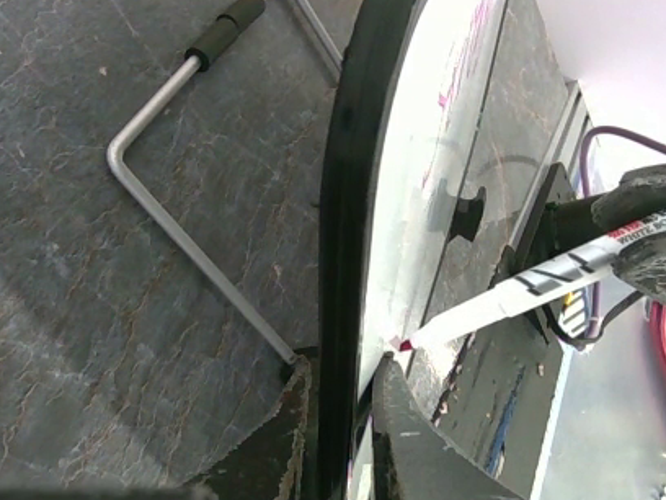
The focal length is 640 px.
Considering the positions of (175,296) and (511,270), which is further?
(511,270)

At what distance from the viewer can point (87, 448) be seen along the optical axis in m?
0.180

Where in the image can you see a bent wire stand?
(185, 242)

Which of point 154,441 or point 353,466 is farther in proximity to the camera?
point 154,441

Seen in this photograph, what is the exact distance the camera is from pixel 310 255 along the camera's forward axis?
0.920 ft

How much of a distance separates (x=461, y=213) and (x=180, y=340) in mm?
194

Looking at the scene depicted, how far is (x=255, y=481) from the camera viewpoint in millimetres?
83

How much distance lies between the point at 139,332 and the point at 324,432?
11.0cm

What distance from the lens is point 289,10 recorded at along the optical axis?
1.014 ft

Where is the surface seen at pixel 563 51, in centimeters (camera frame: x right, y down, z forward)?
(26.2, -22.4, 72.9)

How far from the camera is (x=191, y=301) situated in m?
0.222

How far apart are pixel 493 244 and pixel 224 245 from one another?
10.35 inches

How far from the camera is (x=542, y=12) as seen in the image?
705 mm

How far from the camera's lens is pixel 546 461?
0.441 m

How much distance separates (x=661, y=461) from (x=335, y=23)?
2.162ft

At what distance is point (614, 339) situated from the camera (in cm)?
65.9

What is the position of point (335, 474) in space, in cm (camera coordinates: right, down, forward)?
(0.0, 4.2, 11.7)

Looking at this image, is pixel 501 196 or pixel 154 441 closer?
pixel 154 441
